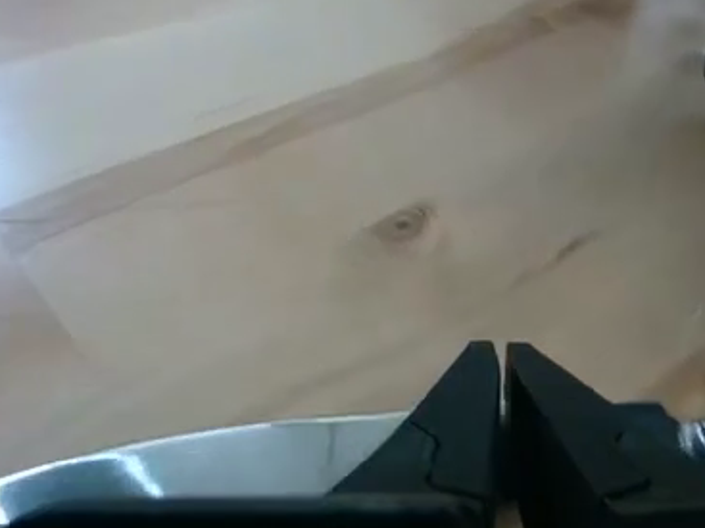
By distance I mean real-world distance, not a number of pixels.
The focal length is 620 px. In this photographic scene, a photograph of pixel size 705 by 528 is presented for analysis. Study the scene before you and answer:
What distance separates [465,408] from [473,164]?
0.304 feet

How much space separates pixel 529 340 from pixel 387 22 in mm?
118

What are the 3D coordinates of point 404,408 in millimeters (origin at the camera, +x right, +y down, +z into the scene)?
(10, 26, 112)

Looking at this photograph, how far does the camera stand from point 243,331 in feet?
0.389

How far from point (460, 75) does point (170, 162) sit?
0.087 meters

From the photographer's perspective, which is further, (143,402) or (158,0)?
(158,0)

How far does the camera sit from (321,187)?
145 mm

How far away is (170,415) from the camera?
10.7 centimetres

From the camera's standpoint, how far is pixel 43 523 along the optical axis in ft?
0.123

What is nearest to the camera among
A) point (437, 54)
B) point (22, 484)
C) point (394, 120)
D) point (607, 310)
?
point (22, 484)

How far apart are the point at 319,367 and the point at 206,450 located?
0.93 inches

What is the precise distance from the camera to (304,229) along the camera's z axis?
136 mm

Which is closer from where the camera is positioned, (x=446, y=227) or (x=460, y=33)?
(x=446, y=227)

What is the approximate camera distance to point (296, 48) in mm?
178

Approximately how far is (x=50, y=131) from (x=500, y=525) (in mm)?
123

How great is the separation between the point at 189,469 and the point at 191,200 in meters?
0.059

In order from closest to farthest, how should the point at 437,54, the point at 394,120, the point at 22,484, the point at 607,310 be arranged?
the point at 22,484, the point at 607,310, the point at 394,120, the point at 437,54

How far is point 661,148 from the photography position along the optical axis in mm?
172

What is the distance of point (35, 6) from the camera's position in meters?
0.174

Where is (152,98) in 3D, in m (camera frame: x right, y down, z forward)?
(-0.047, -0.040, 0.157)

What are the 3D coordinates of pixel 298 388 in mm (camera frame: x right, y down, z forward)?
(-9, 22, 112)

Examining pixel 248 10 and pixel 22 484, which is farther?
pixel 248 10

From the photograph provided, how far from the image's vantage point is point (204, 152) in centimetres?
14.7
